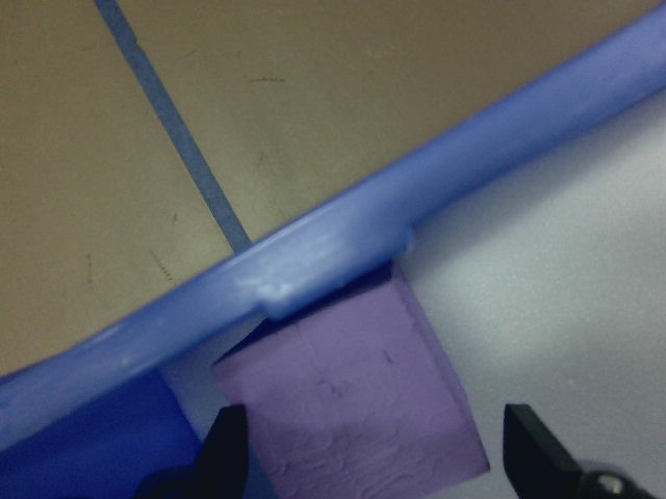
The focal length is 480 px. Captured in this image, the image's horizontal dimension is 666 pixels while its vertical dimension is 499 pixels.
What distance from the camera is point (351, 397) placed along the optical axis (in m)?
0.127

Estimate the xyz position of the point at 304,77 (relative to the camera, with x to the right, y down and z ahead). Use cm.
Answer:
(-1.5, -8.0, 22.2)

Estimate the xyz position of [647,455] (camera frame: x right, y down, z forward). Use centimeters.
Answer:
(11.9, 7.9, 18.3)

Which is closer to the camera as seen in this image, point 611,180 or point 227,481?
point 227,481

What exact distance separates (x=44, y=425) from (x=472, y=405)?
5.87 inches

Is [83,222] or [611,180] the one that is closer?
[611,180]

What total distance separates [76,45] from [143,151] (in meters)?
0.063

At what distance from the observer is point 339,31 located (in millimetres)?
219

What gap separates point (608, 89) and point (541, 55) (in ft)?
0.474

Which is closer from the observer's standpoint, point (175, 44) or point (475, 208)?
point (475, 208)

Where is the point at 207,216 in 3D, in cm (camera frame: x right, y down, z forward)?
(-6.2, -1.6, 23.1)

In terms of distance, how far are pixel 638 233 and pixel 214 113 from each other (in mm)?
187

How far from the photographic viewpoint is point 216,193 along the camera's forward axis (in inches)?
9.05

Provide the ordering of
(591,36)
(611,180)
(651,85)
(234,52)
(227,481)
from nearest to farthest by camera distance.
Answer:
(651,85), (227,481), (611,180), (591,36), (234,52)

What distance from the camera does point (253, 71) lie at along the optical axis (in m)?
0.225

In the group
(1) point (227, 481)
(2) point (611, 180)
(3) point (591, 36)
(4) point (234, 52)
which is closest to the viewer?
(1) point (227, 481)

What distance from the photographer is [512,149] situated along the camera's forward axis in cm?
8.1

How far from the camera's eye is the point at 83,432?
0.160m

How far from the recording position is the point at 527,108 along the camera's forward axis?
8.1 centimetres

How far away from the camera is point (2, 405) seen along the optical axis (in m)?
0.097

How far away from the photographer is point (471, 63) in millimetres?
210

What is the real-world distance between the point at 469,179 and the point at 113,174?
20.7 cm

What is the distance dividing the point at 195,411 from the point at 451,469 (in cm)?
11.8
